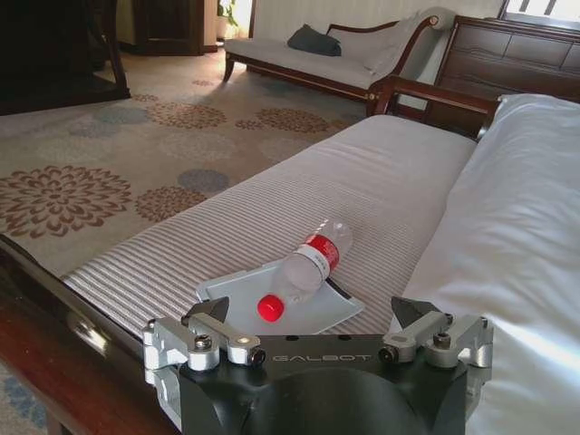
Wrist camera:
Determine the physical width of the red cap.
about 3cm
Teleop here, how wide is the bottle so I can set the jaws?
about 6cm
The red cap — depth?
about 45cm
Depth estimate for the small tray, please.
about 50cm
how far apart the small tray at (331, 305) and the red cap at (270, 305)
about 10cm
